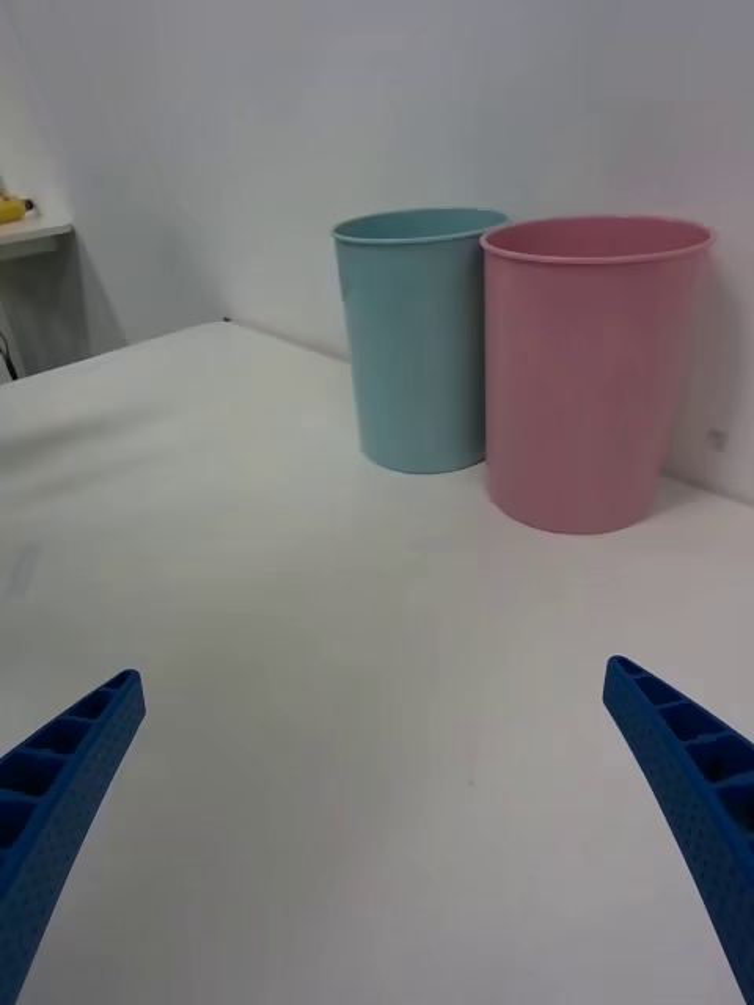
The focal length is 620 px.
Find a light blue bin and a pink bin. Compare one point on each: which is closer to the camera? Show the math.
Light blue bin: pixel (417, 339), depth ≈ 53.8 cm
Pink bin: pixel (589, 369), depth ≈ 43.8 cm
Comparison: 43.8 < 53.8
Closer to the camera: pink bin
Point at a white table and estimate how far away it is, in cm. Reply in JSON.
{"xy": [313, 628], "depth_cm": 44.8}
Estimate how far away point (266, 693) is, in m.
0.402
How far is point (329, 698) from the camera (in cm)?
39.5
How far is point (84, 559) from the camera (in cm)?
54.3
